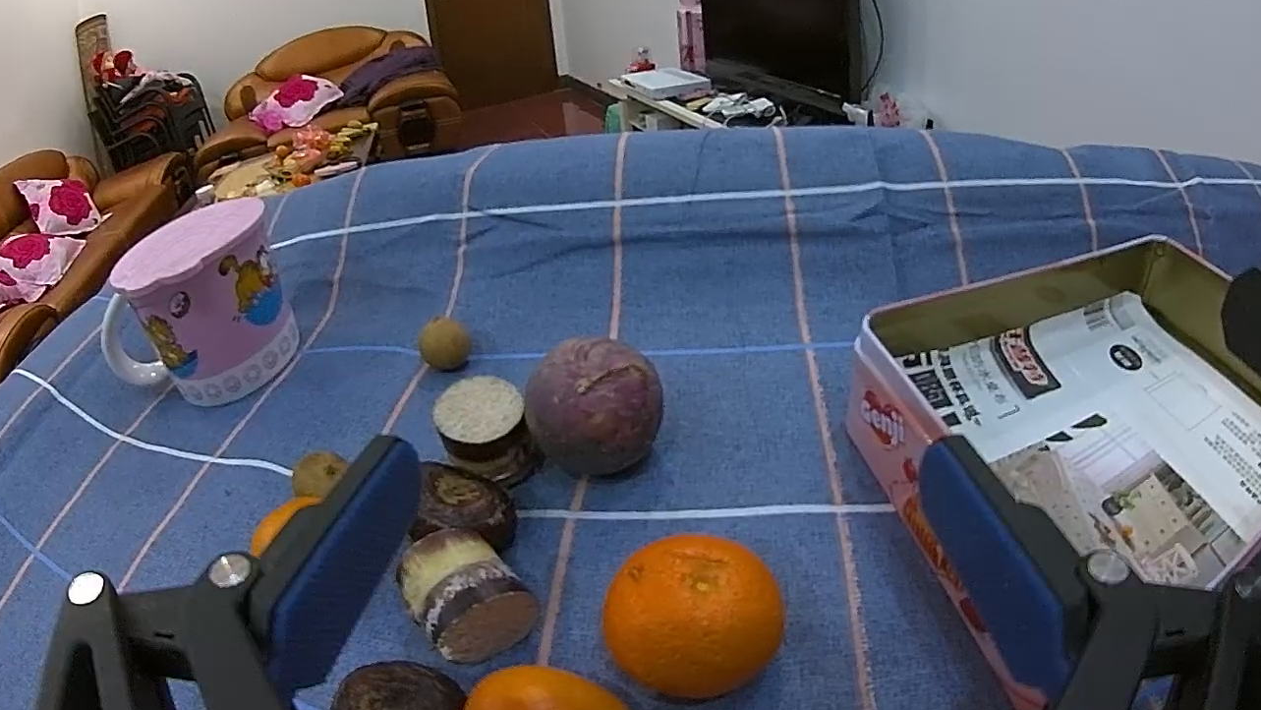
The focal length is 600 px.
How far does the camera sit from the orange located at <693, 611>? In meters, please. 0.126 m, roughly.
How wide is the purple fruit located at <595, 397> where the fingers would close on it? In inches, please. 1.8 in or so.
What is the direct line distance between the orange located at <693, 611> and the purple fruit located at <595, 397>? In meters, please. 0.078 m
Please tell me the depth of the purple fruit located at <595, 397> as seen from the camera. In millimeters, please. About 187 mm from the camera.
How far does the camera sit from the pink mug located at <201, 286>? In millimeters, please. Close to 224 mm.
